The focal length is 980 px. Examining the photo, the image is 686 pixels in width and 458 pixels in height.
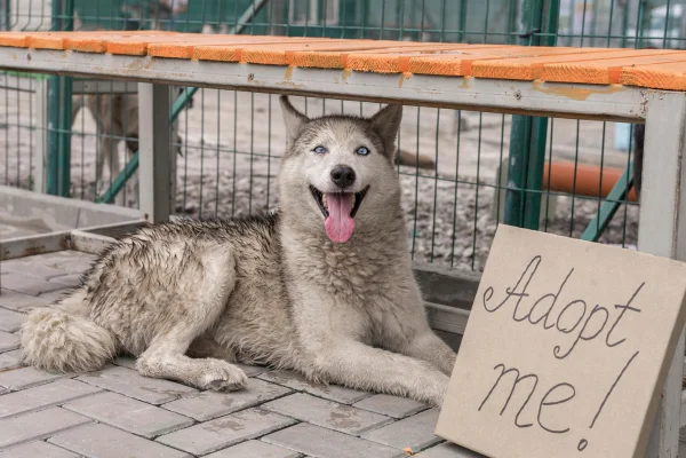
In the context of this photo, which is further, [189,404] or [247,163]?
[247,163]

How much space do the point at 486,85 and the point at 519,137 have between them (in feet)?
6.52

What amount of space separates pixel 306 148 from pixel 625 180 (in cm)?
185

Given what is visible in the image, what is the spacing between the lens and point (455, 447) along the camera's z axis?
3.25 metres

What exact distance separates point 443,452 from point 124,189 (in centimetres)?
487

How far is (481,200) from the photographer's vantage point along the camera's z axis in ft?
29.2

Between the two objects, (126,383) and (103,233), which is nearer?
(126,383)

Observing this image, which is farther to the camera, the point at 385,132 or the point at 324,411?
the point at 385,132

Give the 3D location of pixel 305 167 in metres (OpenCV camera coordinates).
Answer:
(-0.15, -0.25, 4.08)

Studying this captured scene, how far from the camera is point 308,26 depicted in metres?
6.05

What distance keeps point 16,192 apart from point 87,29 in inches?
56.2

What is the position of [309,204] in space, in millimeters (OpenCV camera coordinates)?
(-140, -102, 4086)

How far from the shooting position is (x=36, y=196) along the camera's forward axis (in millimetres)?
6781

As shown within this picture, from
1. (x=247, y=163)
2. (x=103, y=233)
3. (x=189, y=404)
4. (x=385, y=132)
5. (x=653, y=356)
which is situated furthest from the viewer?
(x=247, y=163)

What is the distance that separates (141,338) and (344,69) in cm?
147

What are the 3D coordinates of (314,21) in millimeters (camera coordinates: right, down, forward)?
(-204, -1512, 7152)

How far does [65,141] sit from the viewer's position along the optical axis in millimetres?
7320

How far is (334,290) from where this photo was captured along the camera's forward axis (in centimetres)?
402

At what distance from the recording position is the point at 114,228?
555cm

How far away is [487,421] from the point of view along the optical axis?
309 centimetres

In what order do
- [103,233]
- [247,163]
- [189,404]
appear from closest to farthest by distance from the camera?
[189,404] < [103,233] < [247,163]

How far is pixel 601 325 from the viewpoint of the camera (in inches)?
114

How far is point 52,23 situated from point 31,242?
2.69m
